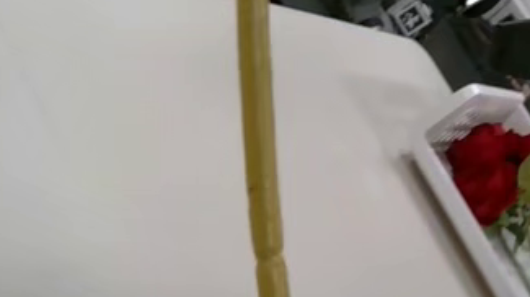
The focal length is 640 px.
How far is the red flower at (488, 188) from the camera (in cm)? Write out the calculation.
Actual size ≈ 6.7 cm
Edge pixels: (485, 169), (494, 220)
Size in the image = √((494 − 485)² + (220 − 169)²) = 52 px
Distance from the camera = focal length × actual size ÷ size in the image = 640 × 6.7 ÷ 52 = 82.5 cm
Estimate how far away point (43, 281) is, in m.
0.341
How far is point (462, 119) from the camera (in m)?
0.844
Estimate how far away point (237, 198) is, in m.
0.510
